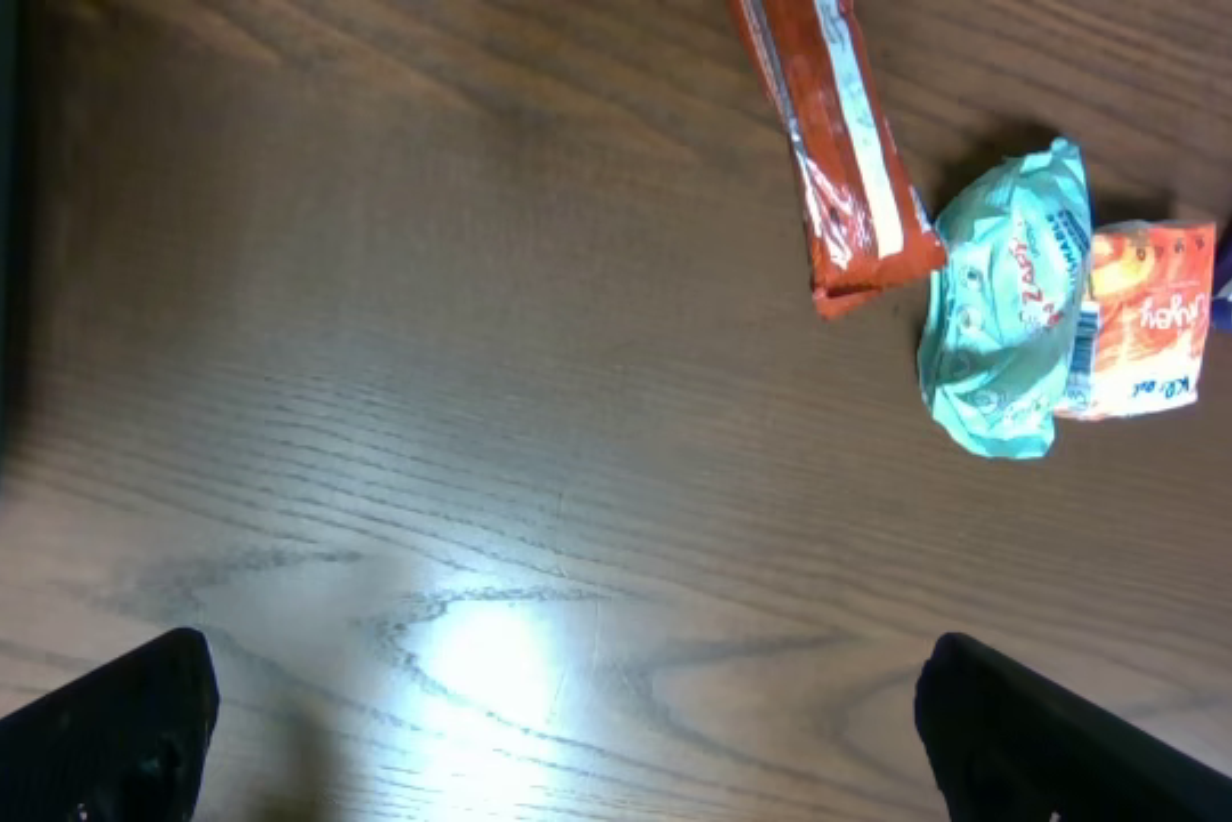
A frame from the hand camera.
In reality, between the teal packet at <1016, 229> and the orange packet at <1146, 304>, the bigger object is the teal packet.
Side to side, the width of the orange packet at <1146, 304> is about 0.050 m.
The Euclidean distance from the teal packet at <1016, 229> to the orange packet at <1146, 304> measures 0.063 m.
